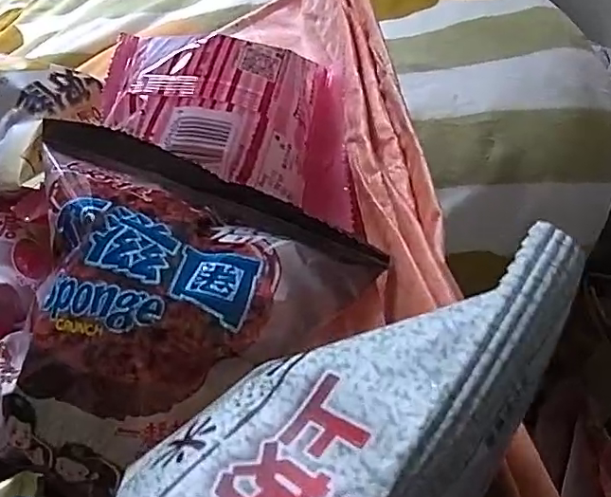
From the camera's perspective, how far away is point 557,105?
0.537 metres

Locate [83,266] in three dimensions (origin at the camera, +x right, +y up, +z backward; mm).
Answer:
(-58, -3, -144)

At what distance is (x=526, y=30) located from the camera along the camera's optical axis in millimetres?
581

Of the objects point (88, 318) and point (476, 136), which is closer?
point (88, 318)

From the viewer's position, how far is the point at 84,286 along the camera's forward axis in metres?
0.141

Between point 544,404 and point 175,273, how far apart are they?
2.003 ft

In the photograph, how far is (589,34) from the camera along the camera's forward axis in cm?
80.2

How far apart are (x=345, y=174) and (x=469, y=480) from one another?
14.2 centimetres

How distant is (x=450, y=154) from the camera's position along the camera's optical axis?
1.742ft

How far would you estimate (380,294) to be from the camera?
166mm

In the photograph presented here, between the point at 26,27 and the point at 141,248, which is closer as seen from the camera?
the point at 141,248

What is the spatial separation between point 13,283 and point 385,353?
6.34 inches

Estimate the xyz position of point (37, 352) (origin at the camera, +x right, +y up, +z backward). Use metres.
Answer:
(-0.068, -0.025, -0.135)

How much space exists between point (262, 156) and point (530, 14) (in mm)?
532

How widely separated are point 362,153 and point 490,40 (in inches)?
18.70

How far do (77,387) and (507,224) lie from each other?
1.570 ft

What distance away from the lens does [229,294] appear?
5.92 inches

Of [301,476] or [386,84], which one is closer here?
[301,476]

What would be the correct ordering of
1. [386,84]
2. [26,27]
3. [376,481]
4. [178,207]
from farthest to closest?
[26,27] > [386,84] > [178,207] > [376,481]

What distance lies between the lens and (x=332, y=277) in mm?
165

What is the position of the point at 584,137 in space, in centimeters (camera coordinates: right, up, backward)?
(28.2, 12.2, -53.8)

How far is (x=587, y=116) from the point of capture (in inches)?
21.13

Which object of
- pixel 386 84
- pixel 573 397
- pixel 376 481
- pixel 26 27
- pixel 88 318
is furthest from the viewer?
pixel 26 27
